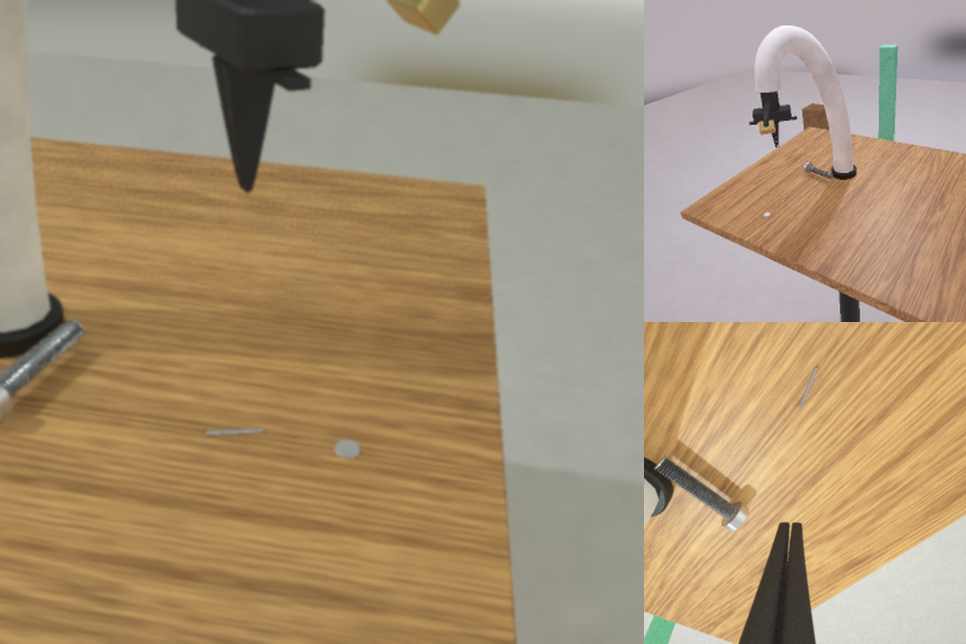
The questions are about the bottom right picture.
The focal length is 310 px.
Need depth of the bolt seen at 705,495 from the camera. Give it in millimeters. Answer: ~358 millimeters
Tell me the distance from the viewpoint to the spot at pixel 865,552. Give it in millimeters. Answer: ~452 millimeters
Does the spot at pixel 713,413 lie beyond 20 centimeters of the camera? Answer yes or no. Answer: yes
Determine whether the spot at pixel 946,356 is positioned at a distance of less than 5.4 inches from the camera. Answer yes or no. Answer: no
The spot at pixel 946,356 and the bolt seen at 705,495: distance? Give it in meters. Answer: ~0.29 meters
